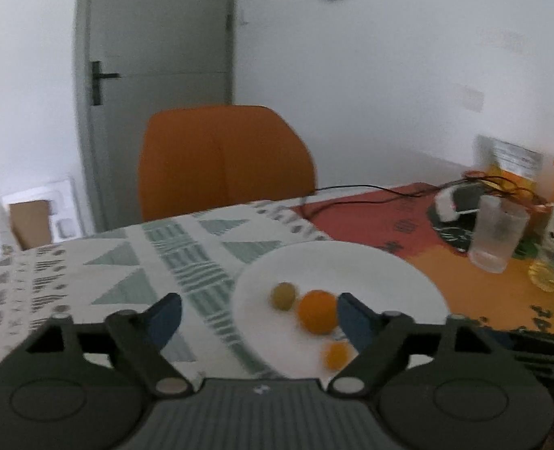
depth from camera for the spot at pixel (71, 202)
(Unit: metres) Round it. The depth is 1.32 metres.
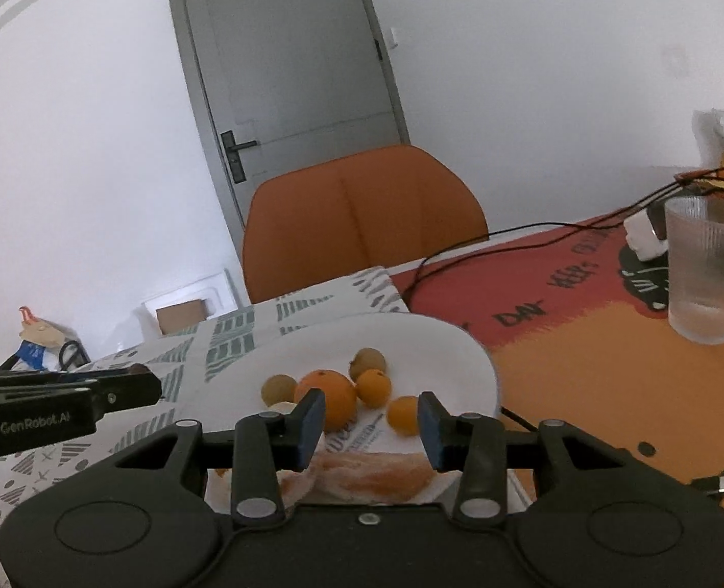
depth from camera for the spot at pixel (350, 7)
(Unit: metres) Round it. The depth is 1.39 metres.
